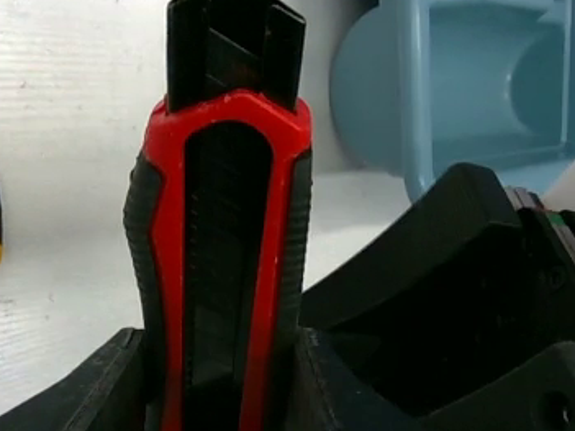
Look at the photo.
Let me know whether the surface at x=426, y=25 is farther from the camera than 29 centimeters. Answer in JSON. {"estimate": true}
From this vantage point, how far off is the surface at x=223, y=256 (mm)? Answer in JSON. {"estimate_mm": 119}
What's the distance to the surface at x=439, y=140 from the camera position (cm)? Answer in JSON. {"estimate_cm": 53.3}
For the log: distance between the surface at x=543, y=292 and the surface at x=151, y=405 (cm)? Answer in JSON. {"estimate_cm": 8.9}
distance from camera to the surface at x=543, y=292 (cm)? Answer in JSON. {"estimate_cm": 14.3}
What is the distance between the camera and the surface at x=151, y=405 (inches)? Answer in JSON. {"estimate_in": 5.3}
